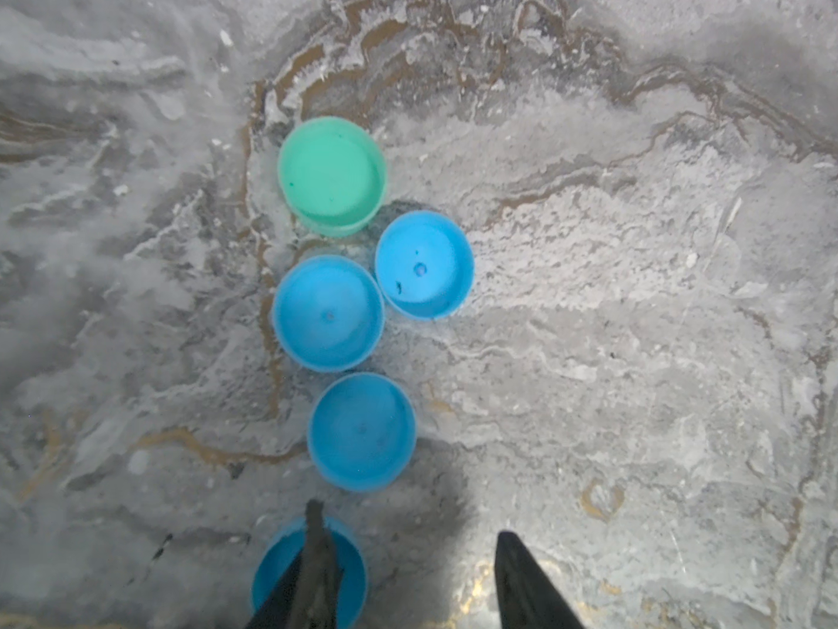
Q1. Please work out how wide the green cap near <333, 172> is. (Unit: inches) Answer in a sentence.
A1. The breadth of the green cap near <333, 172> is about 1.0 in.

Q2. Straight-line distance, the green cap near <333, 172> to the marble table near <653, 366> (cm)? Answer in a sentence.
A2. The 3D distance between the green cap near <333, 172> and the marble table near <653, 366> comes to 11.0 cm.

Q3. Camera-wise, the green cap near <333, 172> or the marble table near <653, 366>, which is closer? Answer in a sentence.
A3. Of the green cap near <333, 172> and the marble table near <653, 366>, the camera is closer to the green cap.

